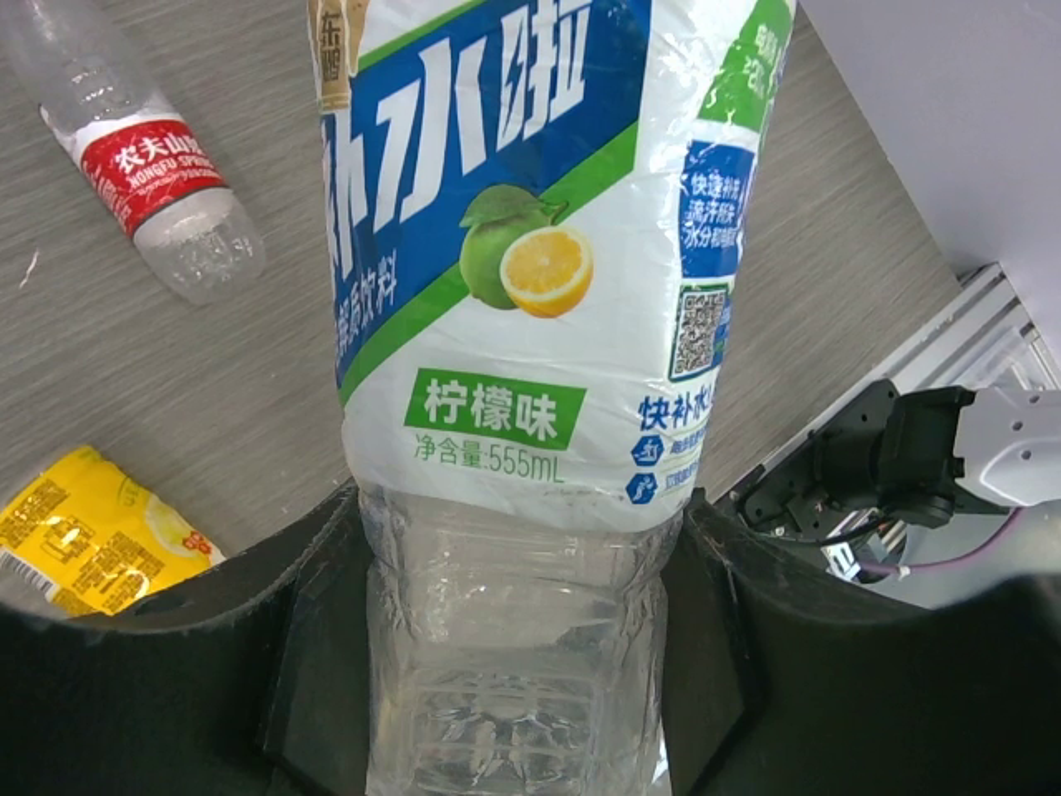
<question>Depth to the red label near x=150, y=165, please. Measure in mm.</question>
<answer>347 mm</answer>
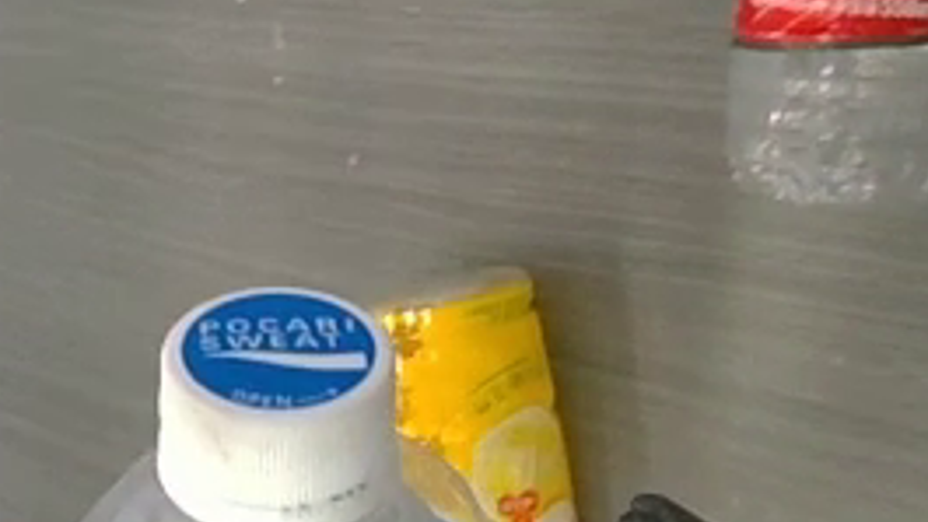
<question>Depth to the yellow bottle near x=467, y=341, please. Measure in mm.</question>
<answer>467 mm</answer>
